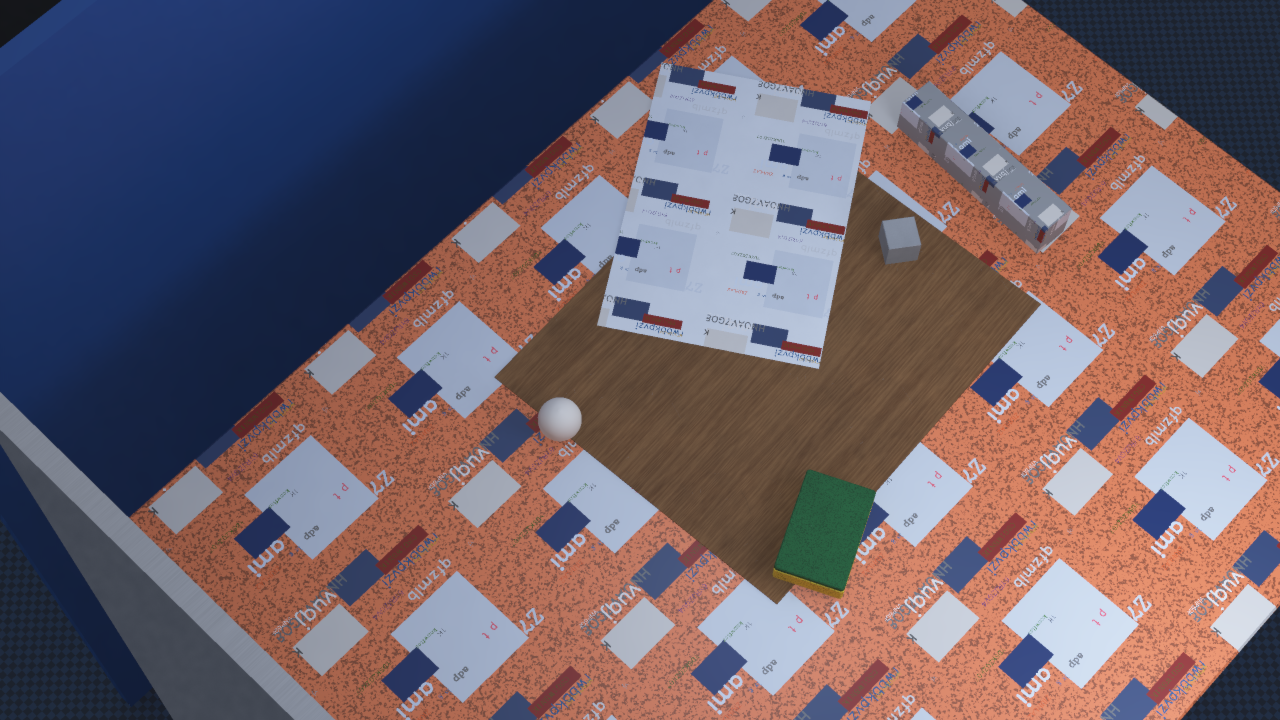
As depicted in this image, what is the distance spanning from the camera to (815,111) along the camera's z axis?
2163 mm

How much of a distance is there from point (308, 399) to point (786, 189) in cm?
49.8

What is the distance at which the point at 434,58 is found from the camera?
2.266 meters

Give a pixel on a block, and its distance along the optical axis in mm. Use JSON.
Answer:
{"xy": [899, 240], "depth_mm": 2067}

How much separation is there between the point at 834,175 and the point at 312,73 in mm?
508

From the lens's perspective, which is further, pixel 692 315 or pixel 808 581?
pixel 692 315

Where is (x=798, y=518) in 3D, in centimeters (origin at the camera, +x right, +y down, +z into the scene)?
(14.0, 14.0, 195.1)

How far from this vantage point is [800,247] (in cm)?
209.8

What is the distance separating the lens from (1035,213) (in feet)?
6.778

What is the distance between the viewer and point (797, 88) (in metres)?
2.174

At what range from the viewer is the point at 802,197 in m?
2.121

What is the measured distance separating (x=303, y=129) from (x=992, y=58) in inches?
26.91

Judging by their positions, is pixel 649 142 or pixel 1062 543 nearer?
pixel 1062 543

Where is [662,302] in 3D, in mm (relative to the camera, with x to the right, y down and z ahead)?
(21, -54, 2070)

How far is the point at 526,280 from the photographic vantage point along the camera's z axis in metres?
2.080

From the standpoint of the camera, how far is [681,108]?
7.094 feet

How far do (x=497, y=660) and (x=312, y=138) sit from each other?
0.581m
